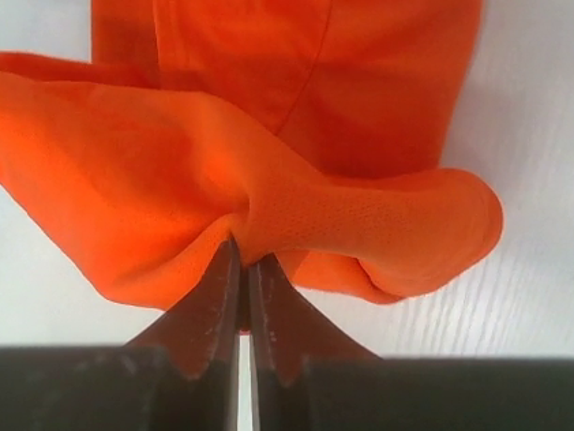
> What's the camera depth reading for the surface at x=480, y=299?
Approx. 0.257 m
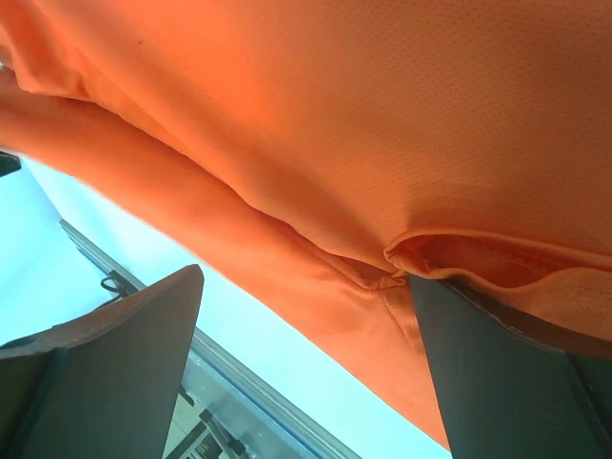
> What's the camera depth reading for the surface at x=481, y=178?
Approx. 0.111 m
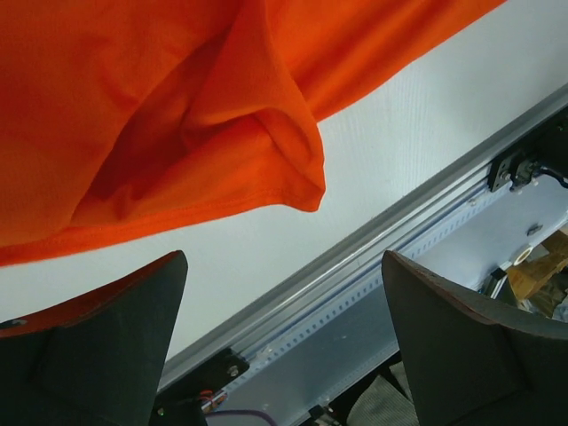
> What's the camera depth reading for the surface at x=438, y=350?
Approx. 0.092 m
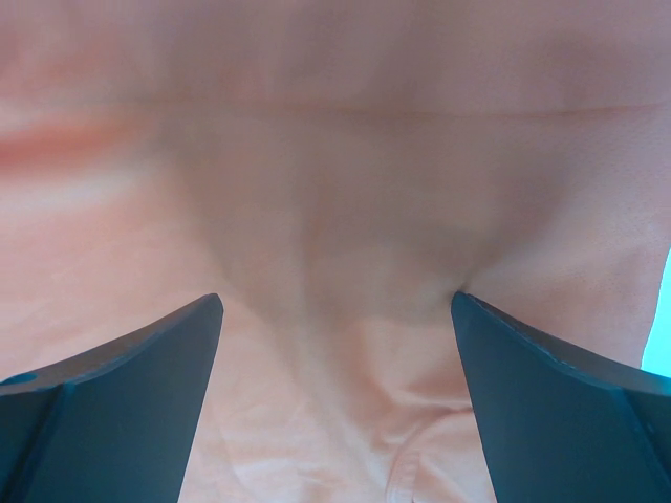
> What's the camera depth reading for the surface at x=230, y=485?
Approx. 0.291 m
